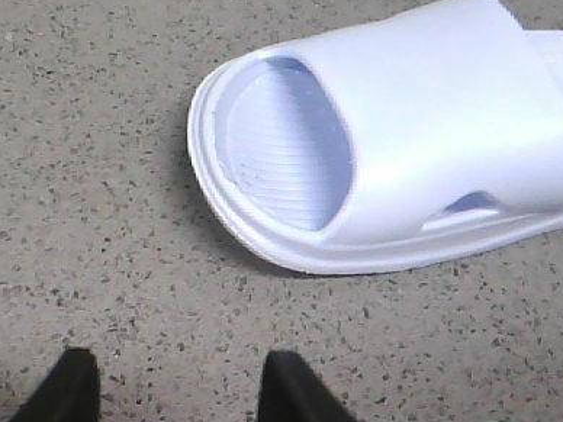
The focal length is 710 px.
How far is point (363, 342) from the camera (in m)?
0.25
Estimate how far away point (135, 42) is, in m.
0.29
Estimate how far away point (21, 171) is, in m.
0.25
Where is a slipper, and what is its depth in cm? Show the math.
Pixel: (437, 132)
Endpoints: (396, 16), (461, 255)
Apparent size = √((461 − 396)² + (255 − 16)²) = 248 px
Actual size ≈ 9.1 cm
Depth = focal length × actual size ÷ apparent size = 710 × 9.1 ÷ 248 = 26.1 cm
